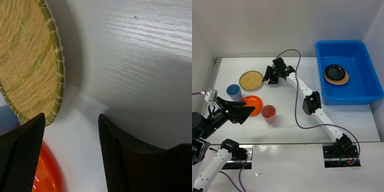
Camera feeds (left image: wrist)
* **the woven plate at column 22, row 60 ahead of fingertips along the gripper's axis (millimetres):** 86
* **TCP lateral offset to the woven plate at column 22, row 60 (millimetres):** left: 67
